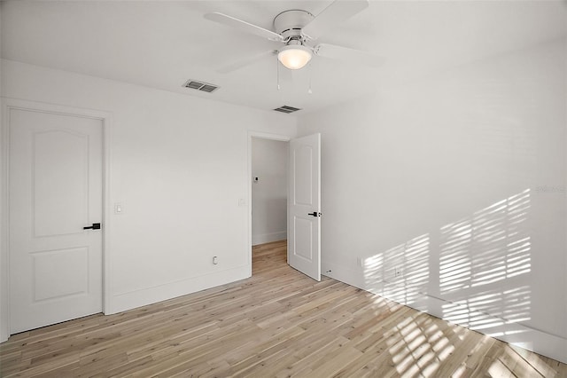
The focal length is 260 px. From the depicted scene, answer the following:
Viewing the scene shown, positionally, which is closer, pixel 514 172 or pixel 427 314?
pixel 514 172

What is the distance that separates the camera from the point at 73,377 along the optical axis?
196cm

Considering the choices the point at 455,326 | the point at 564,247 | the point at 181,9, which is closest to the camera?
the point at 181,9

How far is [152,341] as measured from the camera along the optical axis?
94.0 inches

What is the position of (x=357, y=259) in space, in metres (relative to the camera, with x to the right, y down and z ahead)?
(1.01, 0.96, 3.58)

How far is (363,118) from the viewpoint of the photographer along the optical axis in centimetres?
349

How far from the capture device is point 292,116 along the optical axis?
14.6 feet

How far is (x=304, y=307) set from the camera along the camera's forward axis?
3.01 metres

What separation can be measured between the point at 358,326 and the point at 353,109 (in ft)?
8.69

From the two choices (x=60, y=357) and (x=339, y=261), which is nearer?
(x=60, y=357)

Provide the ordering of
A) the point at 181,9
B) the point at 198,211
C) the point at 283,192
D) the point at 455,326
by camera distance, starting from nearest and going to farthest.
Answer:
1. the point at 181,9
2. the point at 455,326
3. the point at 198,211
4. the point at 283,192

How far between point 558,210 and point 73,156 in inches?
176

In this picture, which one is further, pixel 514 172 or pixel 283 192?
pixel 283 192

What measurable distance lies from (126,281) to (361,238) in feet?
9.54

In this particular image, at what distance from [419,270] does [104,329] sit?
3.33 metres

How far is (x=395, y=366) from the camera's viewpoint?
2.04m

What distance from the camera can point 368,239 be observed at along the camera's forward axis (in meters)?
3.45

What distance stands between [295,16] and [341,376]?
2548 millimetres

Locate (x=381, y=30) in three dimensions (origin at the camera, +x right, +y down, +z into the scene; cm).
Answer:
(73, -117, 195)

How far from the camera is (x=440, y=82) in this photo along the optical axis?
2.75 metres

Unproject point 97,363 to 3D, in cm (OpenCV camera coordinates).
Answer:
(-149, 140, 211)

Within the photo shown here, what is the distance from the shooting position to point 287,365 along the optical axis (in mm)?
2064

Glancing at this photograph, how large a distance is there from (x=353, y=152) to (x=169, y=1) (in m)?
2.69
